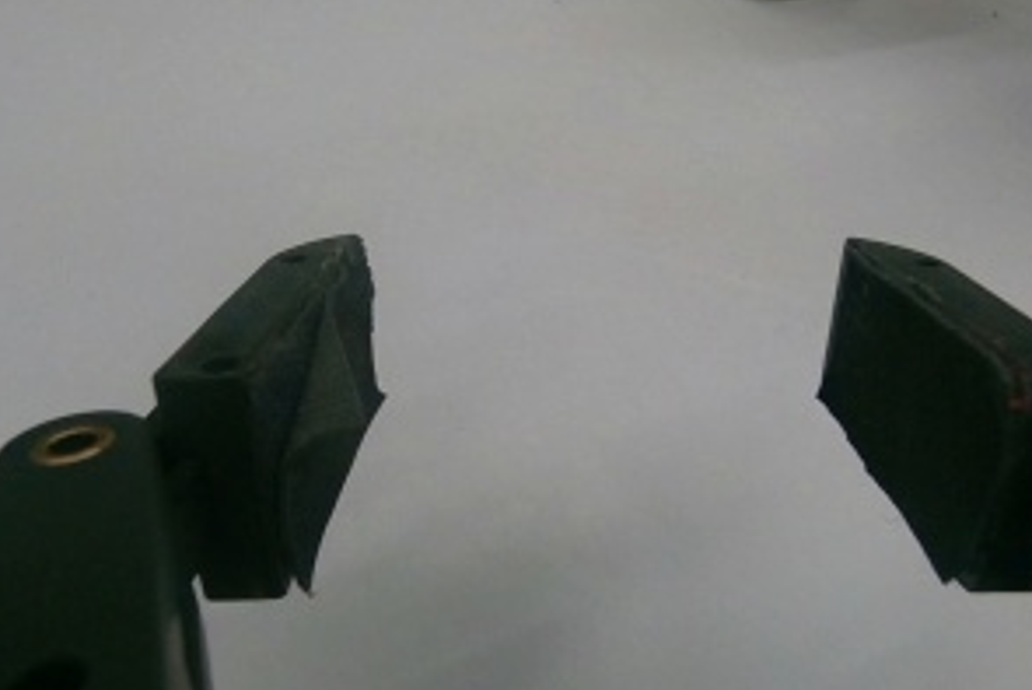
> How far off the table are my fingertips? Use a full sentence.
The tool tip's height over the table is 0.060 m.
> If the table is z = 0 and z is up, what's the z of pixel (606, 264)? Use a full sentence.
Relative to the table, the height of pixel (606, 264) is 0.000 m.
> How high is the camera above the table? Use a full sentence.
The lens's height over the table is 0.135 m.
